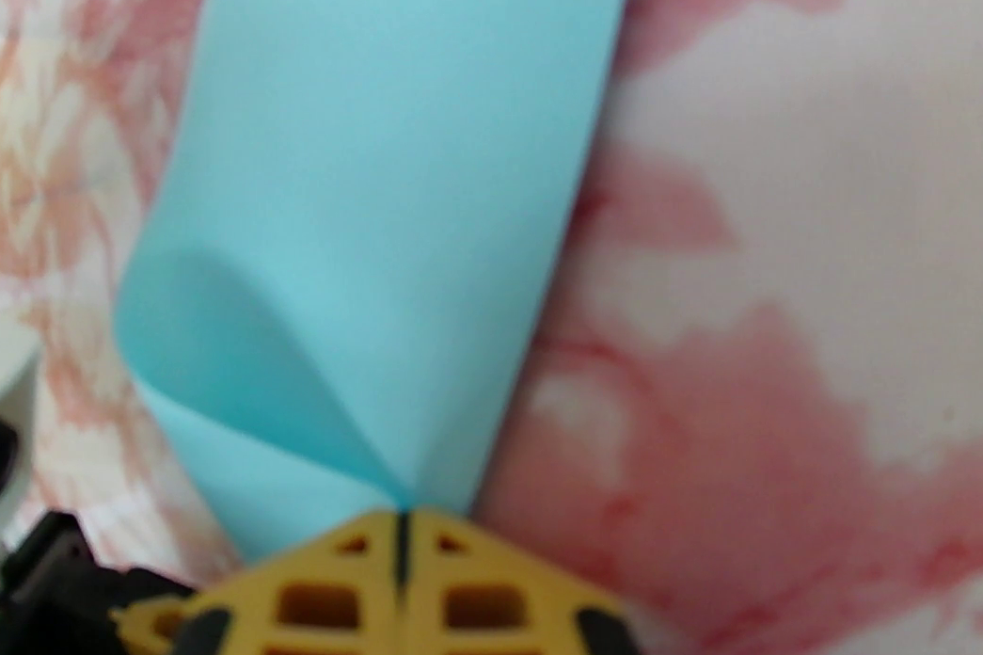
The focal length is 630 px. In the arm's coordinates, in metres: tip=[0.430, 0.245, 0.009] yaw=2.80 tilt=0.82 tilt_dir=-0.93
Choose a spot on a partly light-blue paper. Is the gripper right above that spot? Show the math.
Partly light-blue paper: at (338, 278)
Going straight down, the gripper lands at: (454, 537)
Offset right in the picture ≈ -0.015 m
Offset up in the picture ≈ 0.043 m
Picture right, in the arm's axes = (cos(yaw), sin(yaw)) = (cos(2.80), sin(2.80)) = (-0.942, 0.335)
Picture up, in the arm's axes = (-sin(yaw), cos(yaw)) = (-0.335, -0.942)
Move = offset right * picture right + offset up * picture up = -0.015 * (-0.942, 0.335) + 0.043 * (-0.335, -0.942) = (0.000, -0.046) m
Target = tip + move = (0.430, 0.245) + (0.000, -0.046) = (0.430, 0.199) m
Length of the move = sqrt(0.000^2 + (-0.046)^2) = 0.046 m
Lined up (within 0.02 m)? 0.046 >= 0.02, so no
